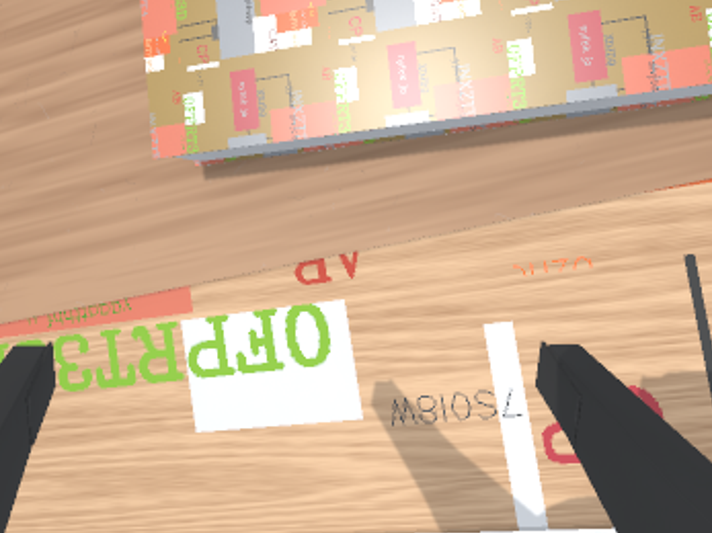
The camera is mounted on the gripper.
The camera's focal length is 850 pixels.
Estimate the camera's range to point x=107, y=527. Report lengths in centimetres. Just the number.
32.9

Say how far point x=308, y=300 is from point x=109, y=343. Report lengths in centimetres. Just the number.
8.3

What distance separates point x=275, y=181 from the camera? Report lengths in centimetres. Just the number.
30.6

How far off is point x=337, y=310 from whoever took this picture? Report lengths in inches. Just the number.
12.0

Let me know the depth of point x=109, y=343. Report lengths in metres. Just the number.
0.326

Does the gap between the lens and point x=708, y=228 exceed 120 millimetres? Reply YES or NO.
YES

